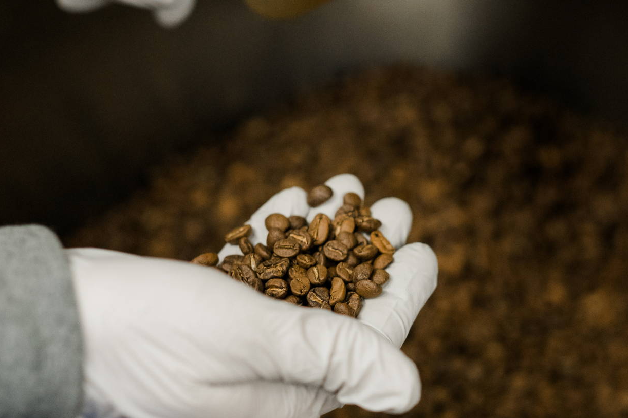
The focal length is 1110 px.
Question: What's the range from the camera to the pile of coffee bean seen at (314, 256)?
Answer: About 54.5 centimetres.

Question: The white latex glove seen at (242, 341) is how far from the camera?
Answer: 46.4 centimetres.

Question: Say which is more distant from the camera: the point at (297, 269) or the point at (0, 172).
Answer: The point at (0, 172), by depth.

Question: Please give distance of the white latex glove seen at (242, 341) from the pile of coffee bean seen at (314, 256).
Answer: That's roughly 9.4 centimetres.

Question: How far off is the point at (229, 343) from the point at (297, 269)?
Answer: 7.8 centimetres or so.

Question: how far away is the point at (0, 172) from the point at (328, 357)
Answer: Just about 43.6 centimetres.

